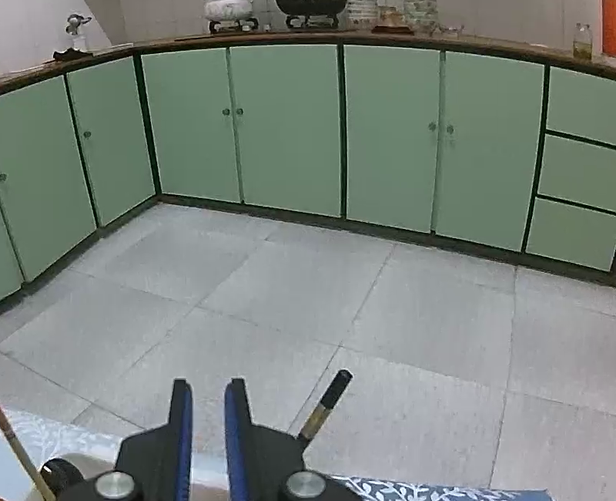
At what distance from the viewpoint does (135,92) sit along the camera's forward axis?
194.0 centimetres

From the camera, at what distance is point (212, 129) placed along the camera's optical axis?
6.365 feet

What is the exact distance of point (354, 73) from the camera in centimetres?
160.8

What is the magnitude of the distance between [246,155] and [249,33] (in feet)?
1.699

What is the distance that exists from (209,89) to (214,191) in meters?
0.474

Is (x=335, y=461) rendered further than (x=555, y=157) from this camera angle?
No

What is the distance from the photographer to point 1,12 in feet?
5.444

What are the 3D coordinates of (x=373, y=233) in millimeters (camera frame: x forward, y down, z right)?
(1905, -68, 268)

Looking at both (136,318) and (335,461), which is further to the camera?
(136,318)

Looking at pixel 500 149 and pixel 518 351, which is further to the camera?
pixel 500 149

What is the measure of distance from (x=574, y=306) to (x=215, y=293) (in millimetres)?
1267

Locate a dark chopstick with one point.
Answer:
(326, 404)

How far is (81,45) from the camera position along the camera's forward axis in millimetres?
2072

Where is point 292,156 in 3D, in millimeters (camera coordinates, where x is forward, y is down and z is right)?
(1870, -373, -53)

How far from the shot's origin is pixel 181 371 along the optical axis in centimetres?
121.8

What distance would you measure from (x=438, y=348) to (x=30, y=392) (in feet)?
3.822

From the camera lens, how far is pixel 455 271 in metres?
1.669

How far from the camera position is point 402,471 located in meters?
0.952
